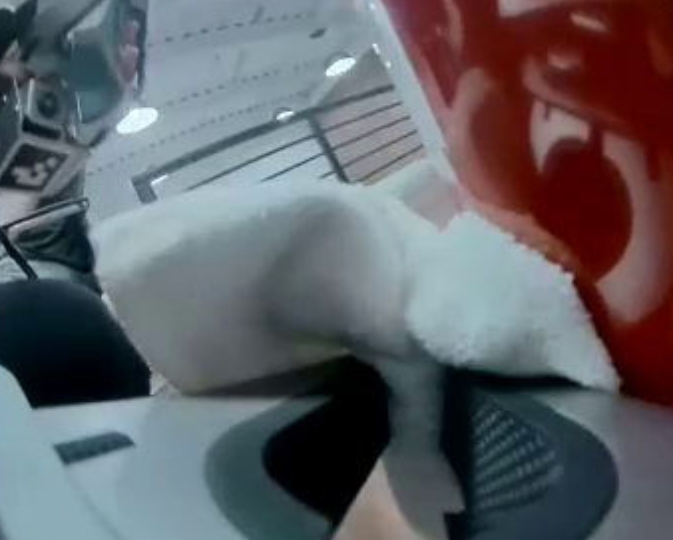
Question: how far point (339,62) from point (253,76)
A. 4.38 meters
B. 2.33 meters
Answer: B

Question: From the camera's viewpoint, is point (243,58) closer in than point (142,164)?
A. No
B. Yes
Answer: B

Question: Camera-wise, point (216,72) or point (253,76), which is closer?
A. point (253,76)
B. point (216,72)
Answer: B

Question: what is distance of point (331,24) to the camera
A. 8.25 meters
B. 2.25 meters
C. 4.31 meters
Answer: C

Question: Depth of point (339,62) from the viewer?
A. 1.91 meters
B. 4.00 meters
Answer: B

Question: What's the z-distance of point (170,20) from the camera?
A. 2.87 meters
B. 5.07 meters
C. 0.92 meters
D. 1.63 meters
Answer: A

